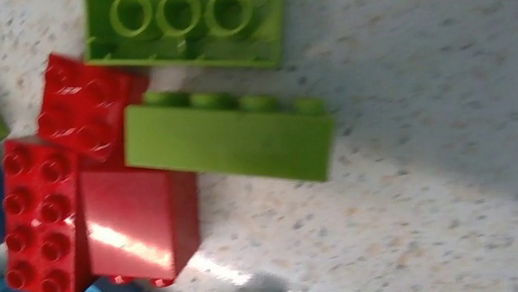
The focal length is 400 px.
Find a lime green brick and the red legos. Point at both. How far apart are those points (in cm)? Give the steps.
Lime green brick: pixel (228, 140), depth ≈ 11.9 cm
Red legos: pixel (138, 223), depth ≈ 13.3 cm
Difference across the image ≈ 4.0 cm
Depth difference = 13.3 - 11.9 = 1.4 cm
Total distance = sqrt(difference across the image^2 + depth difference^2) = sqrt(4.0^2 + 1.4^2) = 4.2 cm
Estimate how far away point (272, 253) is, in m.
0.158
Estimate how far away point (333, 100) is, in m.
0.139
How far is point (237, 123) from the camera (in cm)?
11.7
